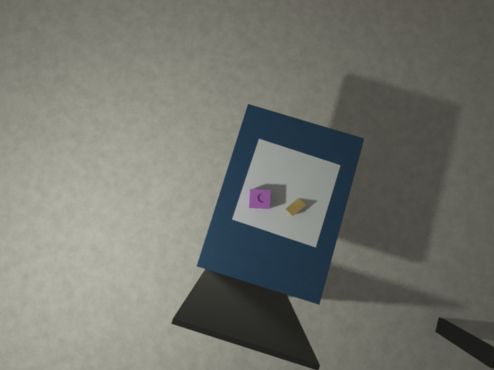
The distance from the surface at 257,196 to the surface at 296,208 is 171 millimetres.
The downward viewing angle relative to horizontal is 85 degrees.
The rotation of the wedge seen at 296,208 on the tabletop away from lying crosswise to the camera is 40 degrees.
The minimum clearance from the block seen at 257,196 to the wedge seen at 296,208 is 72 millimetres.
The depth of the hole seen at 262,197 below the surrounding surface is 7 millimetres.
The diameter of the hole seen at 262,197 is 39 millimetres.
